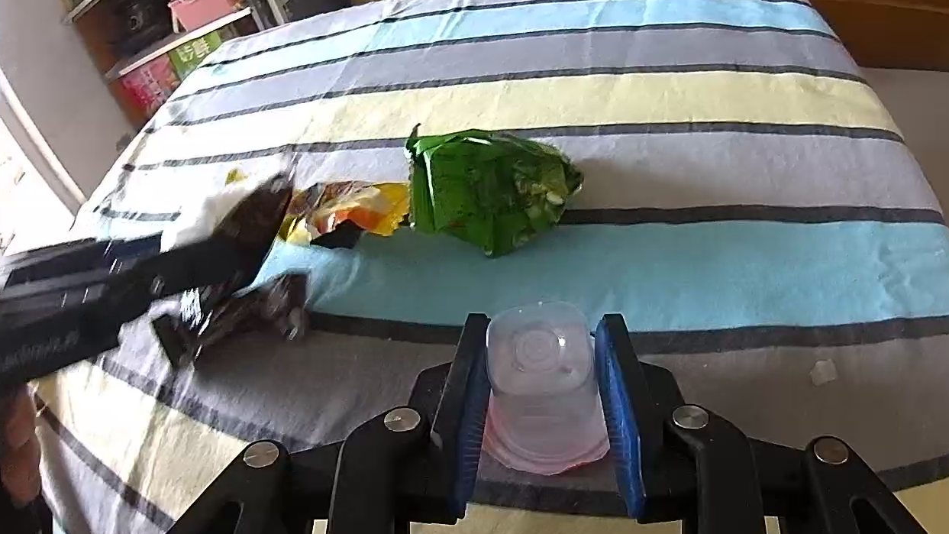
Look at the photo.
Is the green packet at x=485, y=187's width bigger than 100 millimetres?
no

